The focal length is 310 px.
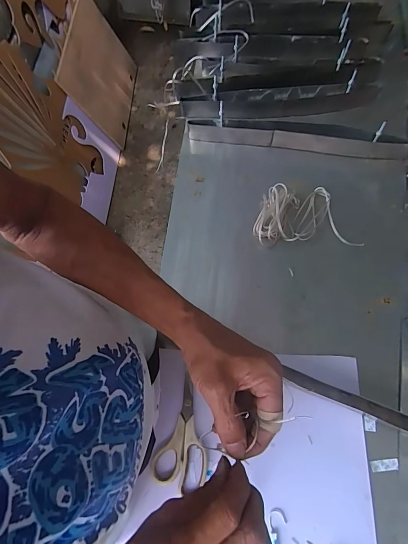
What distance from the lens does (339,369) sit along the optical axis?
47.2 cm

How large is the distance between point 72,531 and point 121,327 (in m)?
0.174

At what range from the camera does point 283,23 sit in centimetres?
71.1

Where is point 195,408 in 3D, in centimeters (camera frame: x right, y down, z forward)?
(-1.2, 19.9, 45.3)

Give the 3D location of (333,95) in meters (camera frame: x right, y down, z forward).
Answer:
(0.258, -0.351, 0.619)

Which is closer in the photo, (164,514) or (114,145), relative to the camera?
(164,514)

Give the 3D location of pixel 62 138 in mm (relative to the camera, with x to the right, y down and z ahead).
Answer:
(-591, -558, 1302)

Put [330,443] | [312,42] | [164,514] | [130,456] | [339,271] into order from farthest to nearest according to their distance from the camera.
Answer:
[312,42]
[339,271]
[330,443]
[130,456]
[164,514]

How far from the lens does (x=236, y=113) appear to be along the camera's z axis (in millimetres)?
655

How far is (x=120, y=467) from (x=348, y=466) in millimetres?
325

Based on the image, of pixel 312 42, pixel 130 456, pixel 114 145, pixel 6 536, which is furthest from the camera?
pixel 114 145

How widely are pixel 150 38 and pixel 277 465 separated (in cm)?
233.2

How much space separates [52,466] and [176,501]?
10.2cm

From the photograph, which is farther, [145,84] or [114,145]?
[145,84]

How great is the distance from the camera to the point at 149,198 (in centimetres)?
151.7

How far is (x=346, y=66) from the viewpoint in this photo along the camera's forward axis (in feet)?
2.044

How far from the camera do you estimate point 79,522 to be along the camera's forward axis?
25.4cm

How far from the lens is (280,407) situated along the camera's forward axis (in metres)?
0.266

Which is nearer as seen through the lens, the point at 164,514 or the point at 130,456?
the point at 164,514

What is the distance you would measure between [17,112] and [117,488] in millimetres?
1215

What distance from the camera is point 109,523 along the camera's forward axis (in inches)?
11.59

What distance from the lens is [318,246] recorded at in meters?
0.541

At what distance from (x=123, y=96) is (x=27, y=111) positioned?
0.738 meters
